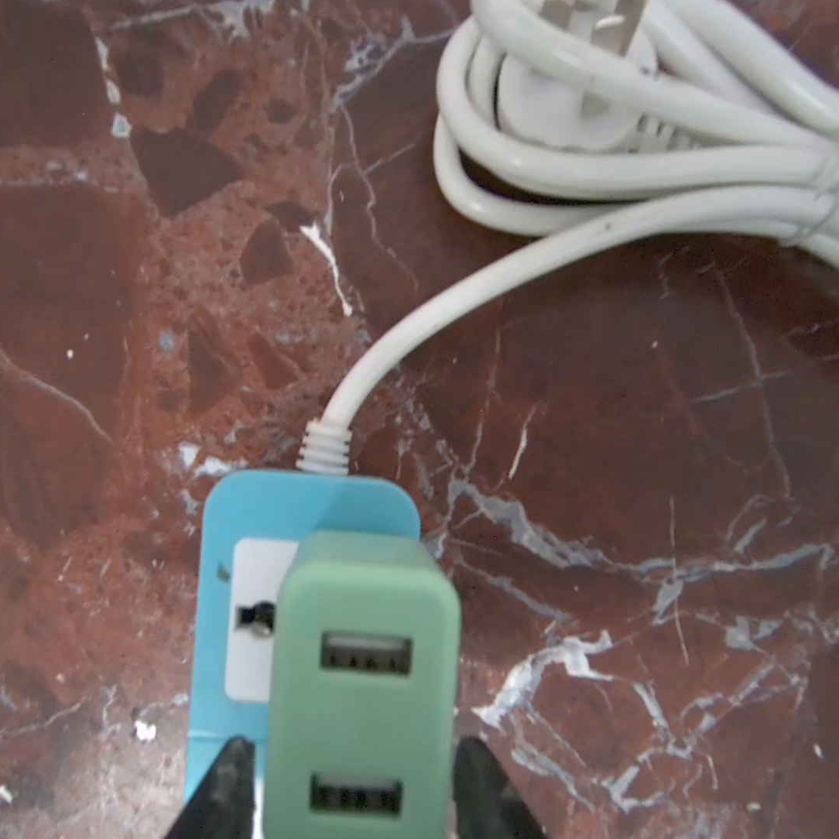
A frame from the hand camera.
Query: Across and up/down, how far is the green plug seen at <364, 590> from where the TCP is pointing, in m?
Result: 0.003 metres right, 0.041 metres up
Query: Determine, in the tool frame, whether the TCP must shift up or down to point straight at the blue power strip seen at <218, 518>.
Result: up
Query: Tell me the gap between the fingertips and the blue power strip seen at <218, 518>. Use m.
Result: about 0.053 metres
